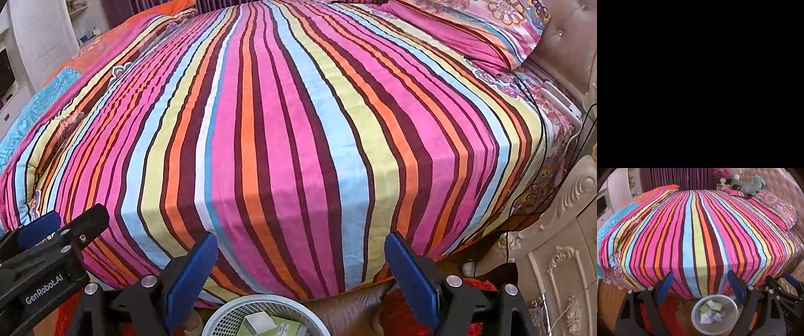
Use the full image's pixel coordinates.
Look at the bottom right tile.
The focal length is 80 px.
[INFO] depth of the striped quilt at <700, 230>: 11.9 in
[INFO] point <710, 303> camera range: 15.7 in
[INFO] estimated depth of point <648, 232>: 12.2 in
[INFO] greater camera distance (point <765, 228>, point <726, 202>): point <726, 202>
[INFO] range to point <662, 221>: 14.4 in
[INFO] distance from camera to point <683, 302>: 21.3 in
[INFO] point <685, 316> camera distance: 18.2 in
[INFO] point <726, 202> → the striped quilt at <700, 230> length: 18.9 in
